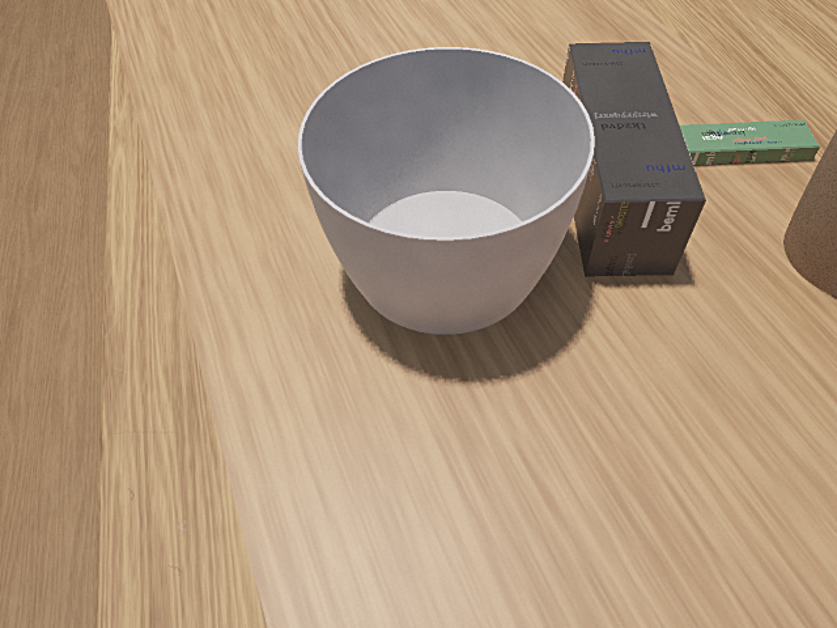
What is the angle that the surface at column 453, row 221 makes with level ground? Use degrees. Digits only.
0
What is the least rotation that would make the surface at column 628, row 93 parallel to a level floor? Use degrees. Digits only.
0
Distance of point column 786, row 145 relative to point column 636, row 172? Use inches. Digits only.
5.3
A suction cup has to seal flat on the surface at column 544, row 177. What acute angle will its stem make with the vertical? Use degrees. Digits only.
78
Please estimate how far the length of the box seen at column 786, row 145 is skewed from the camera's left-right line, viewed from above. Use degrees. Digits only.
1
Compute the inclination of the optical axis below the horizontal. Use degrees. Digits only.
54
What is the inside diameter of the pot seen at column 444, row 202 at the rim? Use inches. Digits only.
4.8
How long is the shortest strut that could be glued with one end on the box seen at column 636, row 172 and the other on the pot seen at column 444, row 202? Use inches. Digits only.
0.4
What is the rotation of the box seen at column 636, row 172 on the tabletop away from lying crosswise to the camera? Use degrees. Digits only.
90
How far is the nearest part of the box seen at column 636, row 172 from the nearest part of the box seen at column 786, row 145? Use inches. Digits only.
0.7
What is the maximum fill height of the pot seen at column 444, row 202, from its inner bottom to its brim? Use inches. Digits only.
3.1
